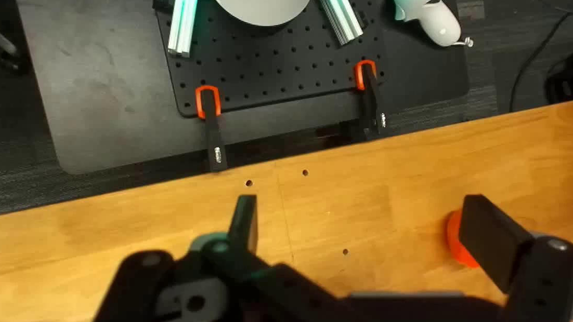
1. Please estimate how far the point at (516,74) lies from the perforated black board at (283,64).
About 163 cm.
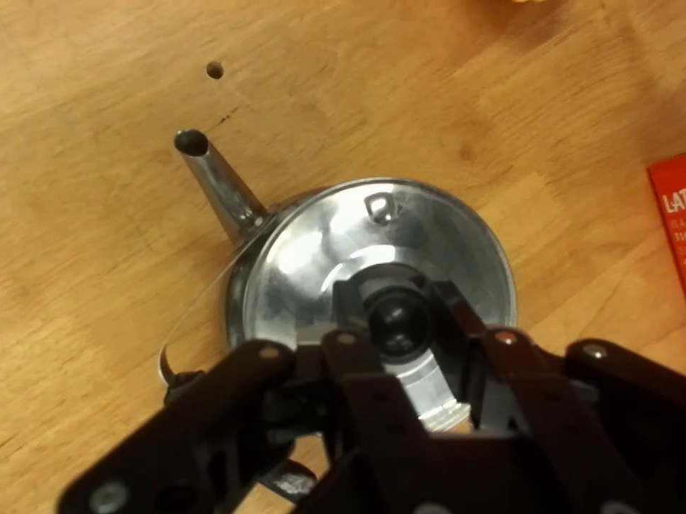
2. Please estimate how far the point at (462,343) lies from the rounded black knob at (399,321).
About 3 cm.
